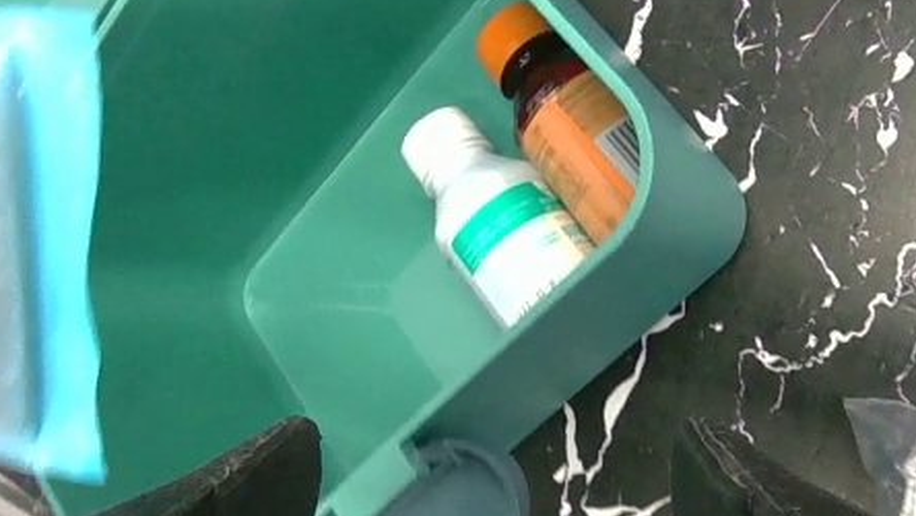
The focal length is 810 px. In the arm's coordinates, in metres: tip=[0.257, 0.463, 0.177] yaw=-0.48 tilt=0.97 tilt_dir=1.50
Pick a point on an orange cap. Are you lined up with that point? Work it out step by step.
Orange cap: at (510, 36)
Spot straight below the gripper: (720, 384)
Gap right in the image ≈ -0.060 m
Gap up in the image ≈ 0.117 m
Image right, in the arm's axes = (cos(yaw), sin(yaw)) = (cos(-0.48), sin(-0.48)) = (0.887, -0.462)
Image up, in the arm's axes = (-sin(yaw), cos(yaw)) = (0.462, 0.887)
Move = gap right * image right + gap up * image up = -0.060 * (0.887, -0.462) + 0.117 * (0.462, 0.887) = (0.001, 0.131) m
Goal = tip + move = (0.257, 0.463) + (0.001, 0.131) = (0.258, 0.594) m
Length of the move = sqrt(0.001^2 + 0.131^2) = 0.131 m
Lined up (within 0.02 m)? 0.131 >= 0.02, so no
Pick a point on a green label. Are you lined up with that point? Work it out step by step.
Green label: at (498, 219)
Spot straight below the gripper: (720, 384)
Gap right in the image ≈ -0.061 m
Gap up in the image ≈ 0.055 m
Image right, in the arm's axes = (cos(yaw), sin(yaw)) = (cos(-0.48), sin(-0.48)) = (0.887, -0.462)
Image up, in the arm's axes = (-sin(yaw), cos(yaw)) = (0.462, 0.887)
Move = gap right * image right + gap up * image up = -0.061 * (0.887, -0.462) + 0.055 * (0.462, 0.887) = (-0.029, 0.077) m
Goal = tip + move = (0.257, 0.463) + (-0.029, 0.077) = (0.228, 0.540) m
Length of the move = sqrt((-0.029)^2 + 0.077^2) = 0.082 m
Lined up (within 0.02 m)? 0.082 >= 0.02, so no
